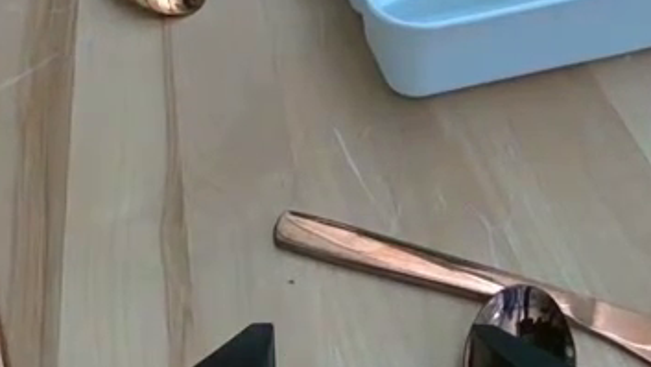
1. Does the knife located at (399, 257) lie closer than 5 centimetres to the tips of the claw? Reply YES or NO.
NO
2. whats the distance to the spoon located at (520, 316) from the gripper fingers
I need it in cm.
roughly 9.1 centimetres
